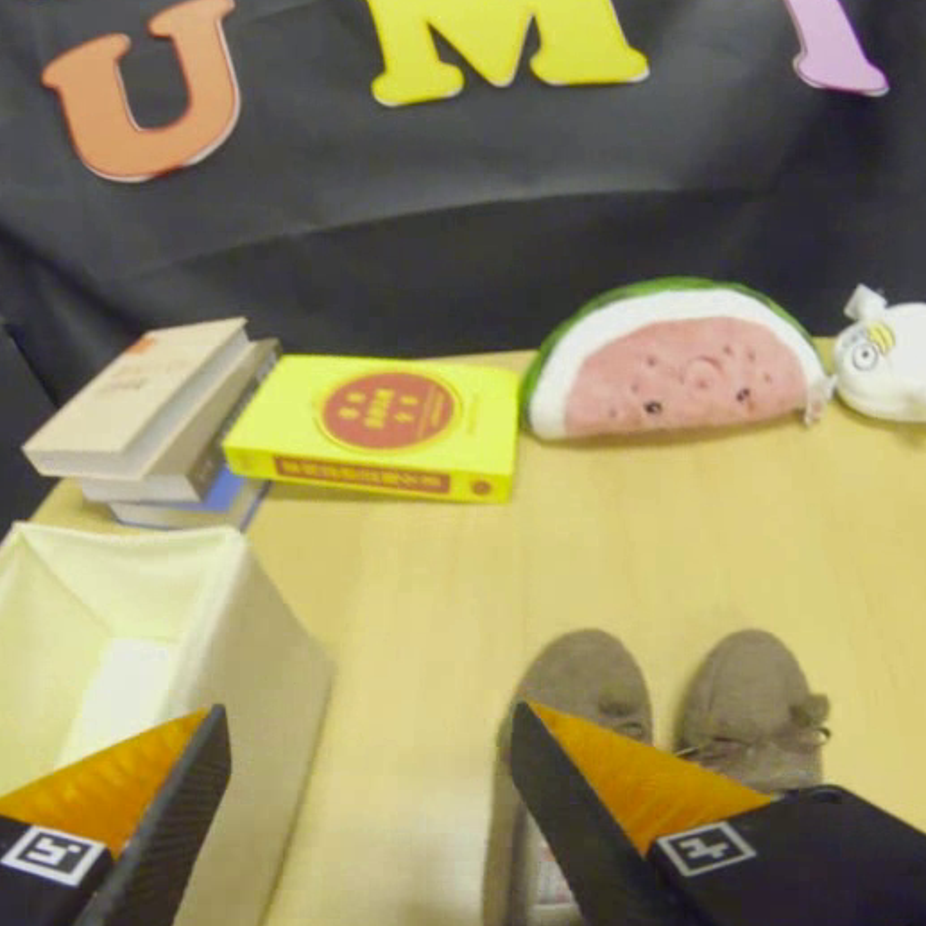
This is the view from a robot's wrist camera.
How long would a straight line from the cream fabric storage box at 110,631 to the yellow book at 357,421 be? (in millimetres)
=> 305 millimetres
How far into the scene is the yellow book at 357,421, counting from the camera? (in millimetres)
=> 534 millimetres
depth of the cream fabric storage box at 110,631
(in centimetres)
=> 41 centimetres
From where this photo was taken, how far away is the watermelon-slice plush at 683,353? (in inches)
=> 18 inches
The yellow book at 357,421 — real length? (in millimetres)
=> 261 millimetres
